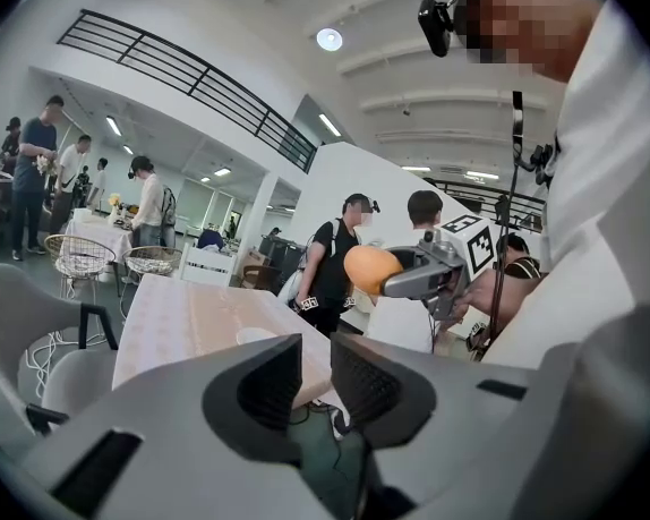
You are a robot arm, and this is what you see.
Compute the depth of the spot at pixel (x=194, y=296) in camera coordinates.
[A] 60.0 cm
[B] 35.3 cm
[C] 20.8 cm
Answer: A
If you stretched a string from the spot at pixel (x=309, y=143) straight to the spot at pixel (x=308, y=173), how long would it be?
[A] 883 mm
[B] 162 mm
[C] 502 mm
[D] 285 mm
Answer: A
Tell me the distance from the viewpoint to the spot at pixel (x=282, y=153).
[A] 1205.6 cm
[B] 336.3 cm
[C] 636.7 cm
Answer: B
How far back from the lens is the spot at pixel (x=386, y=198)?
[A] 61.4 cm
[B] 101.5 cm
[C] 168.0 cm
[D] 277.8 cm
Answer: D
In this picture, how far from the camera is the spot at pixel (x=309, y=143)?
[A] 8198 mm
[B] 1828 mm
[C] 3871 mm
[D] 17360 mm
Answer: C
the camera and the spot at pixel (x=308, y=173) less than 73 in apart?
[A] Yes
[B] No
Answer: B
